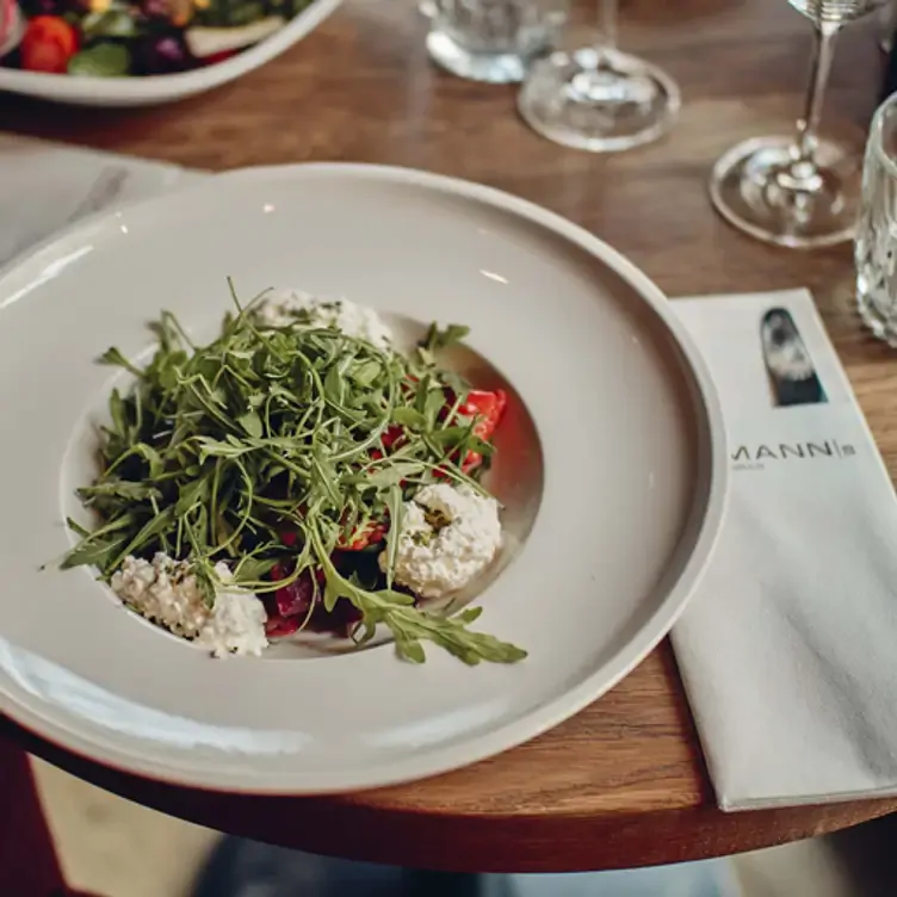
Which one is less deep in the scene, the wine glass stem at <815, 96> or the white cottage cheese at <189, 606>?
The white cottage cheese is nearer the lens.
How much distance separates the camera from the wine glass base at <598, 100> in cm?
93.5 cm, roughly.
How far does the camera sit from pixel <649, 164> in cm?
89.4 cm from the camera.
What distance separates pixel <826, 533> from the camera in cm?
About 71.1 cm.
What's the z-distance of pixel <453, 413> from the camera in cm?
It's roughly 72.2 cm from the lens.
